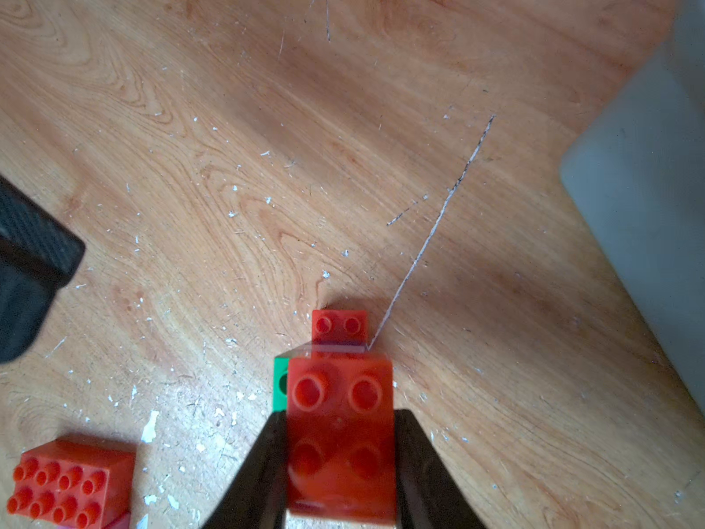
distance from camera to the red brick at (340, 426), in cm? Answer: 8.0
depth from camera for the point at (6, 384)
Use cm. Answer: 21.0
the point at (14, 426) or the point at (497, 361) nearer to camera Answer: point at (497, 361)
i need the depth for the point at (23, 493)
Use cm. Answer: 17.4
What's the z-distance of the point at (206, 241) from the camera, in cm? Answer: 20.7
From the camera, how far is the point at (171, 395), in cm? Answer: 19.5
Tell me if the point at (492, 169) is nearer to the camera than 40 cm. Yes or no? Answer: yes
